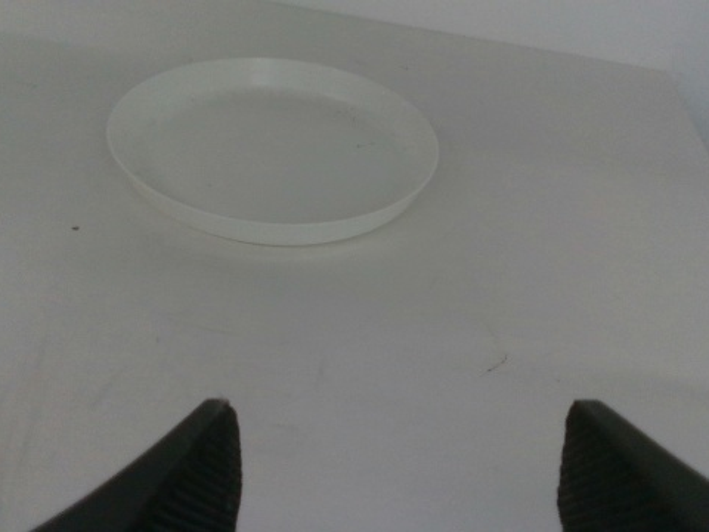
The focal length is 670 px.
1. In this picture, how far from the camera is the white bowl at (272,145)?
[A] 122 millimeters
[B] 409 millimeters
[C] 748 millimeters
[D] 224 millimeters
[B] 409 millimeters
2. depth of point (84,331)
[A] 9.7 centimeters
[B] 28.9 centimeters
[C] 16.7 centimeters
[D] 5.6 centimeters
[B] 28.9 centimeters
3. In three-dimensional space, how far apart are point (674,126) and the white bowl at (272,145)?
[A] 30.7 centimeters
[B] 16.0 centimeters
[A] 30.7 centimeters
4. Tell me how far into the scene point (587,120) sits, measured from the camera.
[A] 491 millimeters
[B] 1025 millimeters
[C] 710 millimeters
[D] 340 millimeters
[A] 491 millimeters
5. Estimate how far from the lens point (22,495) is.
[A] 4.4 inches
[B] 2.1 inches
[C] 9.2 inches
[C] 9.2 inches
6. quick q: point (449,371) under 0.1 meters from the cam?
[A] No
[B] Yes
[A] No
